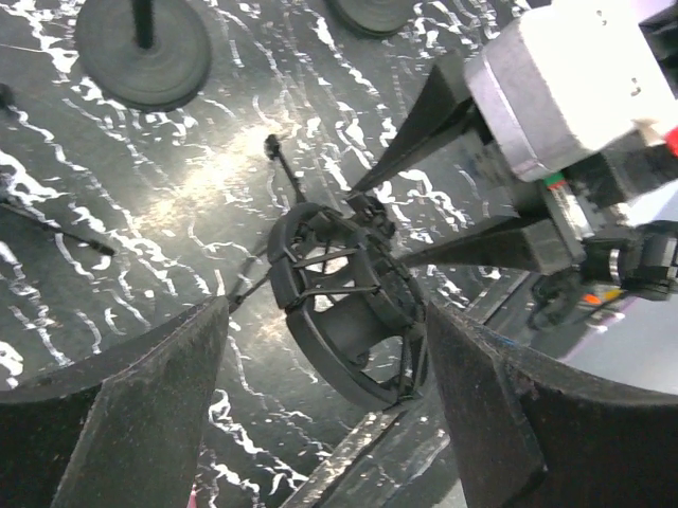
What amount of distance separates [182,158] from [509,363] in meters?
0.376

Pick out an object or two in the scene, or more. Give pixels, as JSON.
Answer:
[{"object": "empty black shock-mount ring", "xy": [350, 318]}]

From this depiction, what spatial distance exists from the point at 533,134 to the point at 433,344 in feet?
0.235

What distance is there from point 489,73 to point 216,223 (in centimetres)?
33.1

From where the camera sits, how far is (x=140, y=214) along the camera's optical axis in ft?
1.258

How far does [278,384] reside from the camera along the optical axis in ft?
1.417

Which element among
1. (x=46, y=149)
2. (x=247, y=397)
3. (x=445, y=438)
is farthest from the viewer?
(x=445, y=438)

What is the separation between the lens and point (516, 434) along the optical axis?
0.078 metres

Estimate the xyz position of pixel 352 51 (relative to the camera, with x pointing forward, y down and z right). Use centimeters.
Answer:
(45.4, -22.7, 2.3)

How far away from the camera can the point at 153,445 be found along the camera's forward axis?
0.087 m

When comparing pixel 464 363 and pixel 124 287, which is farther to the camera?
pixel 124 287

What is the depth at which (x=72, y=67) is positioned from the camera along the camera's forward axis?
36.2 cm

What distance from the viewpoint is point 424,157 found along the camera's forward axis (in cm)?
23.1

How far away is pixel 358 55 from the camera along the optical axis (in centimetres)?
45.6

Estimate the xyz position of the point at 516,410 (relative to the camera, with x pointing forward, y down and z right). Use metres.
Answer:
(0.078, 0.029, 0.035)

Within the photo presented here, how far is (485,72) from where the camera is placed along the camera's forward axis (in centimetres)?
11.8

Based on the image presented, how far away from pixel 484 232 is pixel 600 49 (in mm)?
106

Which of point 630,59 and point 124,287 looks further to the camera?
point 124,287
